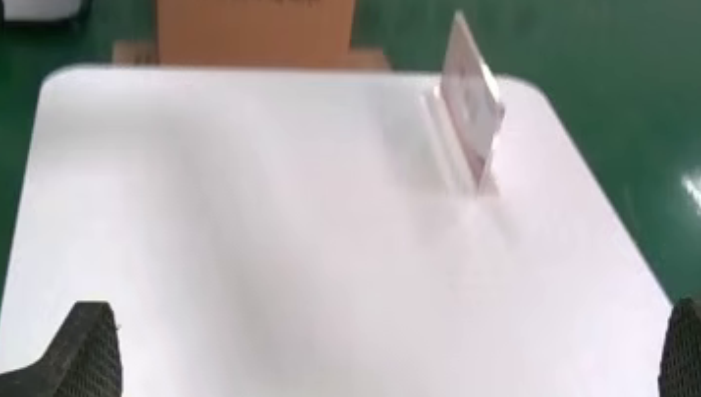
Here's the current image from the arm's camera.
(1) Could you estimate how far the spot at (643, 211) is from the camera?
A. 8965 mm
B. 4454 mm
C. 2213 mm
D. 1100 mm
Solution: C
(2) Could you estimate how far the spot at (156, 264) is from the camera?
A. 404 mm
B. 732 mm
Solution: B
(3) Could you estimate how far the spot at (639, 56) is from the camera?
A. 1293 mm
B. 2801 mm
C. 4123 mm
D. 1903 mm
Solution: B
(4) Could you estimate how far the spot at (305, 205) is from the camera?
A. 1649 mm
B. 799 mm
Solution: B
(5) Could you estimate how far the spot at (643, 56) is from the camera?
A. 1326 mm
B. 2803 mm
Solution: B
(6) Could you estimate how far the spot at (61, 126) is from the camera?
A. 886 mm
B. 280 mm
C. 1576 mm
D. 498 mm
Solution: A
